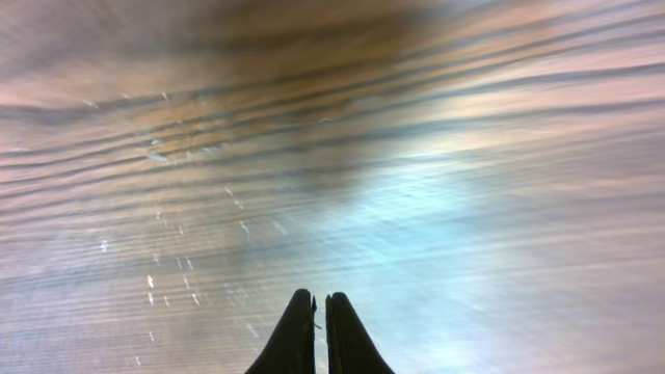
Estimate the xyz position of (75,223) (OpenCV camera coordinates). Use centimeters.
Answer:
(-10.6, 1.6, 13.9)

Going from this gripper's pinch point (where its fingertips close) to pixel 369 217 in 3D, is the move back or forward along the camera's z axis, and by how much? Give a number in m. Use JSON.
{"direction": "forward", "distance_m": 0.033}

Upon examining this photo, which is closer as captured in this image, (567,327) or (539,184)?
(539,184)

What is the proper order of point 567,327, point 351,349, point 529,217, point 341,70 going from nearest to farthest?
point 351,349 → point 341,70 → point 529,217 → point 567,327

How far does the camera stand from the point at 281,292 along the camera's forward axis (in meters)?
0.15

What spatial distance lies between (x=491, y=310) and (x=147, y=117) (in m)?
0.16

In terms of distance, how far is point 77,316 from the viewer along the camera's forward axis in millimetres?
168

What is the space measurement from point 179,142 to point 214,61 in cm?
3.2

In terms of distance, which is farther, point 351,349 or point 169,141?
point 169,141

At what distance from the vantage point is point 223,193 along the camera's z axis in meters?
0.13

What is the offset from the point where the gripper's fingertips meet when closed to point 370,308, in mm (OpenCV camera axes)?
(18, 20, 56)

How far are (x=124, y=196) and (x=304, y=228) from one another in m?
0.07

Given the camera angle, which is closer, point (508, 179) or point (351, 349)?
point (351, 349)

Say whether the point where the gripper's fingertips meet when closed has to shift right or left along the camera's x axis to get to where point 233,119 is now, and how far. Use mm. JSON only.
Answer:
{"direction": "left", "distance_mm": 32}

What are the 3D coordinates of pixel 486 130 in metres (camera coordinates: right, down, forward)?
(0.051, -0.018, 0.108)

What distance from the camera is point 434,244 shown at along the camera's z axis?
132 millimetres

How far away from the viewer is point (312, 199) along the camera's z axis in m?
0.13

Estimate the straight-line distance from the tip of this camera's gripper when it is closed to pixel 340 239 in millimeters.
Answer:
41

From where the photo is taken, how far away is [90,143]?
12.0cm

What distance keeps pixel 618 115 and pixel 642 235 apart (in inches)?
2.03

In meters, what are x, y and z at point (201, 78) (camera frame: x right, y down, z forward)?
(-0.041, -0.034, 0.106)

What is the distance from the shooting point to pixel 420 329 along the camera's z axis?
15.6cm

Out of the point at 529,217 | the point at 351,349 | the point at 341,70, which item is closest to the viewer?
the point at 351,349

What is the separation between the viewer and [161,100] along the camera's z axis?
11.0 cm

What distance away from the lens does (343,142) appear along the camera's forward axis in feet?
0.37

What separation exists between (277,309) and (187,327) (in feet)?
0.16

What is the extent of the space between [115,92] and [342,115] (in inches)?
2.95
